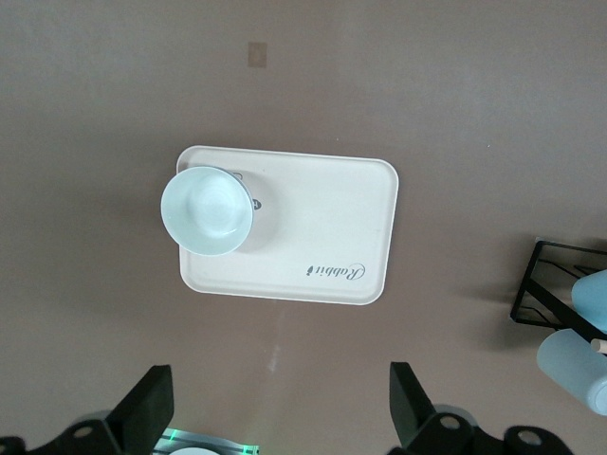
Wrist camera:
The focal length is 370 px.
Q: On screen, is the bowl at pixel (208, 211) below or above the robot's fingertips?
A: Above
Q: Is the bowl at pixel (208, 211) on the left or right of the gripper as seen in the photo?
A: Left
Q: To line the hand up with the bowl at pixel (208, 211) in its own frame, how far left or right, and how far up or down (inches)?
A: 5.0 in left, then 2.3 in up
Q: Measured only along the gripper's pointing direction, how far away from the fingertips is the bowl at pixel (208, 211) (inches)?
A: Roughly 14.1 in
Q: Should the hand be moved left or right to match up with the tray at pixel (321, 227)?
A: Right
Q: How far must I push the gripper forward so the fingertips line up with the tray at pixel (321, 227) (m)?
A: Roughly 0.374 m
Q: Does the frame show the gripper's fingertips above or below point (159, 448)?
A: Above
